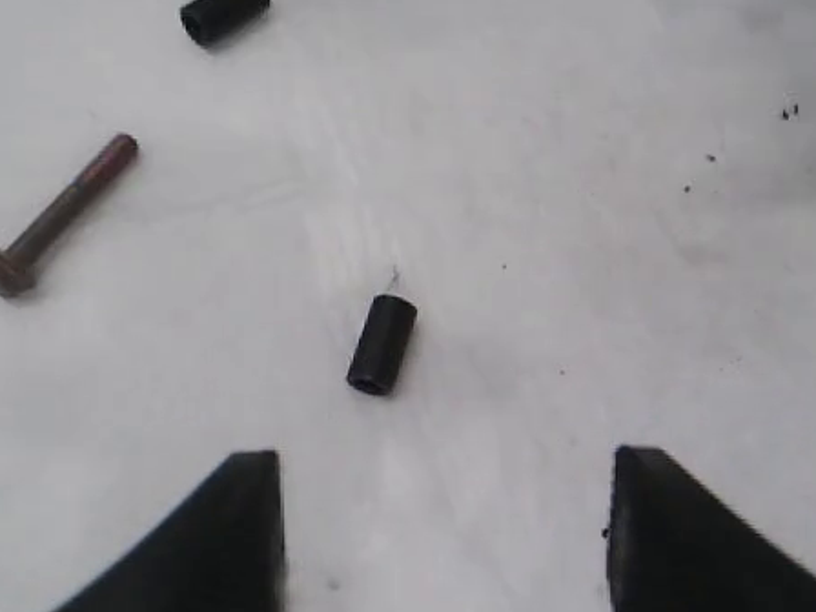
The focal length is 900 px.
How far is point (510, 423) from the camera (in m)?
0.34
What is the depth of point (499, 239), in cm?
36.4
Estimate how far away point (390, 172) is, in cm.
36.3
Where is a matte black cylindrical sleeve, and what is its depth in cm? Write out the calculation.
Pixel: (374, 372)
Edge pixels: (362, 338), (405, 353)
Size in the image = sqrt((405 - 362)^2 + (353 - 338)^2) = 46 px
True size ≈ 1.6 cm
Depth = focal length * true size / size in the image = 900 * 1.6 / 46 = 31.3 cm
